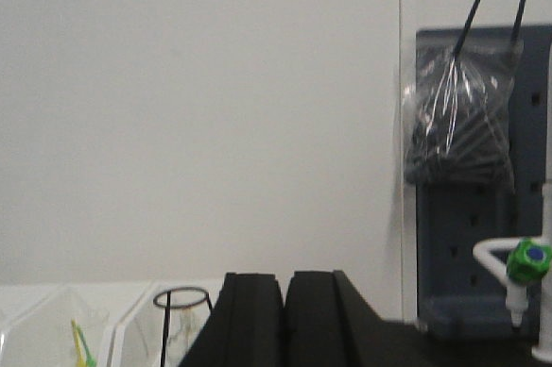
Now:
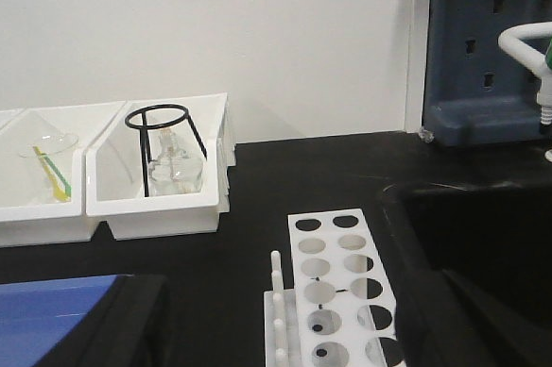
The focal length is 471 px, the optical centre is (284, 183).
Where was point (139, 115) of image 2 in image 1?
[165, 296]
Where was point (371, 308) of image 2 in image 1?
out of view
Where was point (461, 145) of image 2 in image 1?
[452, 340]
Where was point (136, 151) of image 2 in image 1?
[155, 327]
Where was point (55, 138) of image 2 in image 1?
[87, 312]
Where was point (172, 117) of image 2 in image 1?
[194, 299]
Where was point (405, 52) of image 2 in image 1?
[398, 252]
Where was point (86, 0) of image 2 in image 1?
[135, 196]
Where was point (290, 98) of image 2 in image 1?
hidden
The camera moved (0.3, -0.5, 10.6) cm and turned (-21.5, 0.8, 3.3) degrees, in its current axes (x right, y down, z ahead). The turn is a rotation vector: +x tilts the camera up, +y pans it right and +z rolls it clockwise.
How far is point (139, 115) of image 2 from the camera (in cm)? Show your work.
Same point in image 1: (165, 296)
Lens distortion: small
Corrected for the turn = (165, 296) rotated by (21.5, -0.8, -3.3) degrees = (162, 124)
Parallax in x = 162 − 139 = 23 px
Pixels from centre = 162 − 284 = -122 px
Depth = (focal length × move right − pixels from centre × move ahead) / parallax = (471 × 0.3 − (-122) × 10.6) / 23 = (141.3 − (-1293.2)) / 23 = 1434.5 / 23 = 62.4 cm
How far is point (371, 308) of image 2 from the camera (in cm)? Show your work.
Same point in image 1: out of view, so can't triangulate
Depth ≈ 33.3 cm
